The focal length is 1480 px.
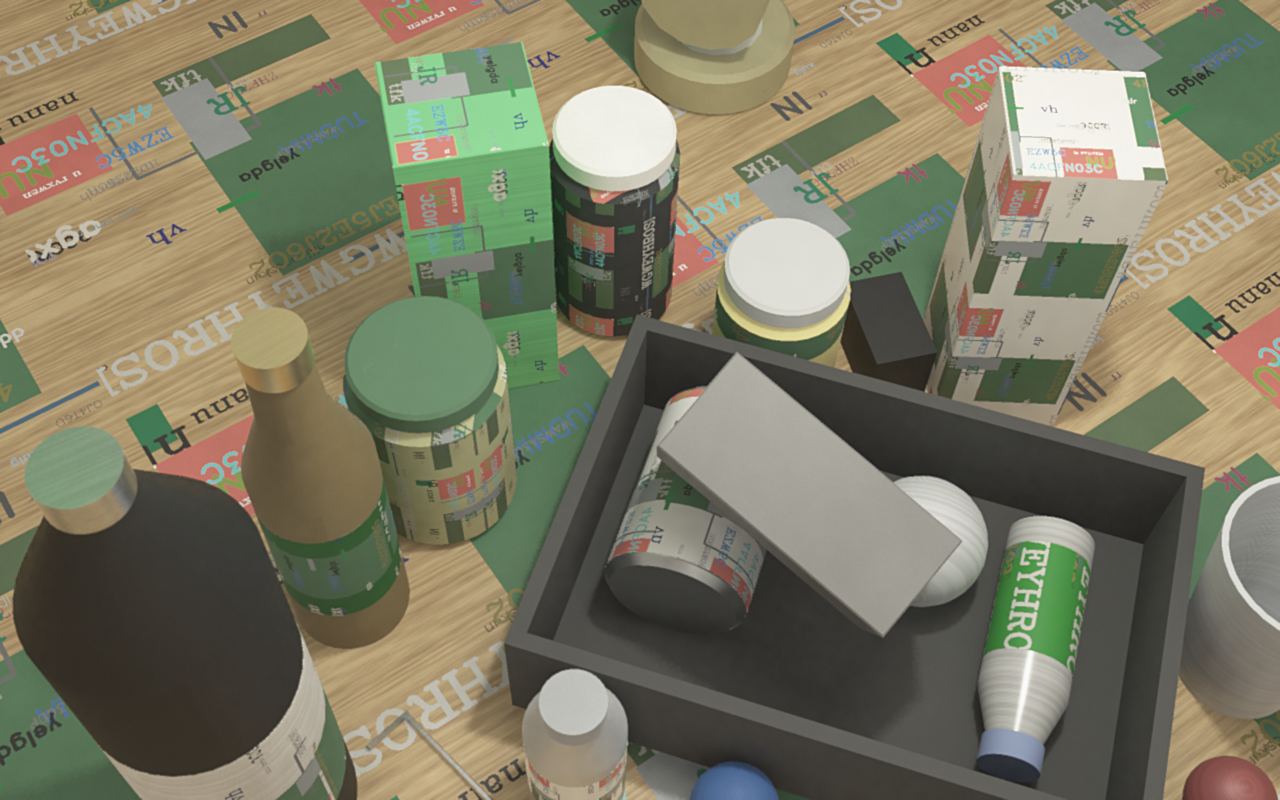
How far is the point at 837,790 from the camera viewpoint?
70.1cm

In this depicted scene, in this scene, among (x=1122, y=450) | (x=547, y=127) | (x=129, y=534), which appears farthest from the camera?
(x=547, y=127)

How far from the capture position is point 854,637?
767mm

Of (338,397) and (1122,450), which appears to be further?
(338,397)

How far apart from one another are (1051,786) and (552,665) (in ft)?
0.833

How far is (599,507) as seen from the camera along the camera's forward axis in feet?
2.592

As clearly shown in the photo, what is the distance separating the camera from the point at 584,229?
792mm

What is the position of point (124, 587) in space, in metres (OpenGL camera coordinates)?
(-0.167, -0.061, -0.479)

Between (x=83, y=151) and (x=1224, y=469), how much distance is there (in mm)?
721

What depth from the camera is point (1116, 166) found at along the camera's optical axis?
26.54 inches

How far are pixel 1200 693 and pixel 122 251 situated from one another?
2.174 ft

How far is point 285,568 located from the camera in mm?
698

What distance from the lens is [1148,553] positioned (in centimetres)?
78.1

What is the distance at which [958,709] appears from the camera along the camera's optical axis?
74.6 centimetres

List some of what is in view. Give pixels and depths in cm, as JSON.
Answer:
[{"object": "jar", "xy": [434, 415], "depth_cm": 69.3}, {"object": "bottle", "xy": [317, 489], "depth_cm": 63.8}]

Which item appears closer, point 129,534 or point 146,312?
point 129,534

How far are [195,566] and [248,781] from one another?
13.3 centimetres

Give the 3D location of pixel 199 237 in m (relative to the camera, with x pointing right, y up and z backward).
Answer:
(-0.271, 0.100, -0.909)
